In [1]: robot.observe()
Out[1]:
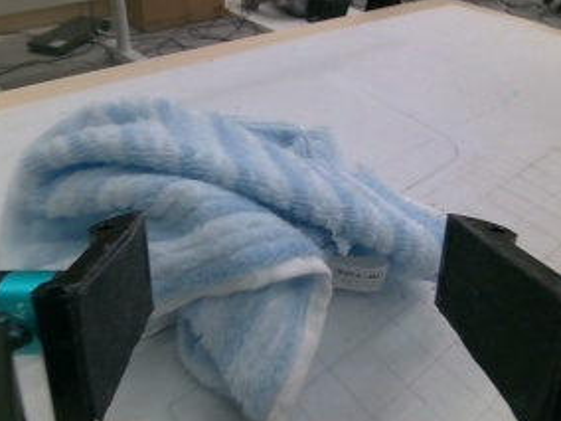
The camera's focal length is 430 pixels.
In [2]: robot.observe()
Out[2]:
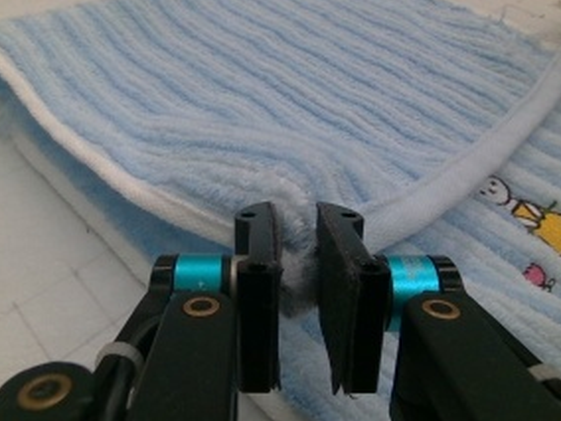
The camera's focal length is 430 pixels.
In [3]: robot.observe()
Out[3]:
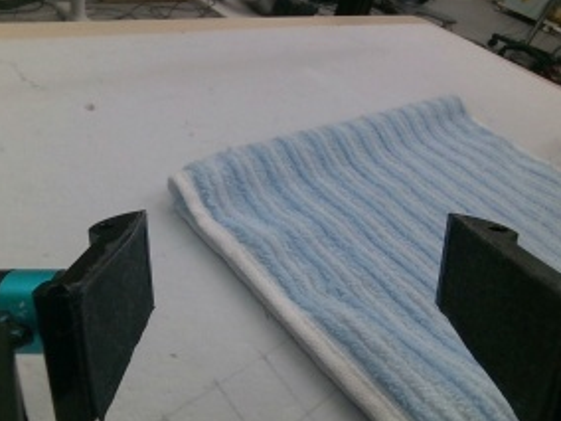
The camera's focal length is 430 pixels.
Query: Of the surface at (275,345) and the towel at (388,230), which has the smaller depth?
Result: The surface at (275,345)
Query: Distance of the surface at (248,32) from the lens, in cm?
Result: About 40.5 centimeters
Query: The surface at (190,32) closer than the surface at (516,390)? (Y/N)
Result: N
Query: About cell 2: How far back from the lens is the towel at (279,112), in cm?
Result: About 19.7 centimeters
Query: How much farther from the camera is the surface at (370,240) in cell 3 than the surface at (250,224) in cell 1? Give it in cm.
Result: 7.2 centimeters
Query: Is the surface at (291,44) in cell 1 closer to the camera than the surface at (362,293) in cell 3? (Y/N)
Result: N
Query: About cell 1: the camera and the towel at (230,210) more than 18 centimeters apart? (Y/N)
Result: N
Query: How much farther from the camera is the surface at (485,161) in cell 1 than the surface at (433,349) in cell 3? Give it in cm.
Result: 13.4 centimeters
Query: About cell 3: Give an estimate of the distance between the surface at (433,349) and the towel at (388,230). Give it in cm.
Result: About 6.8 centimeters
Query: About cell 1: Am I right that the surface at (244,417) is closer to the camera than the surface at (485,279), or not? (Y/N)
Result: N
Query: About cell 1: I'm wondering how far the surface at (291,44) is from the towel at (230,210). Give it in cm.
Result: About 36.3 centimeters
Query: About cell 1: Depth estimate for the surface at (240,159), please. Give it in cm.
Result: About 15.4 centimeters
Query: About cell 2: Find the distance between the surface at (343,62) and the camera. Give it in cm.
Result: About 23.2 centimeters
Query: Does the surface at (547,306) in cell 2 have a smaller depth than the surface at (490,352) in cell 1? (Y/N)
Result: N
